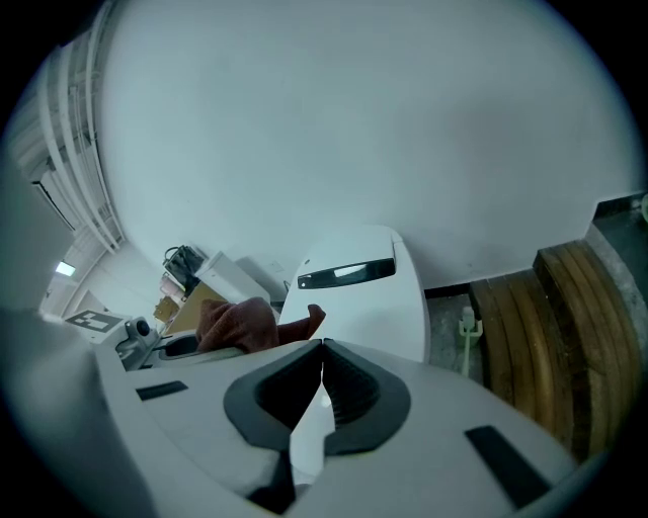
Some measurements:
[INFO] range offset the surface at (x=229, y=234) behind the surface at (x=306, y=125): 411 millimeters
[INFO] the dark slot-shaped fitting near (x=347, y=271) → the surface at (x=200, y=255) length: 1253 millimeters
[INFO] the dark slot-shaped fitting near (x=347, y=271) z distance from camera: 384 millimeters
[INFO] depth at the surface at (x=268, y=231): 649 millimeters
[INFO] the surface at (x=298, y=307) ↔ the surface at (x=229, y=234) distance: 611 millimeters
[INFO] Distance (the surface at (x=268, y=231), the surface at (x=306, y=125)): 442 millimeters
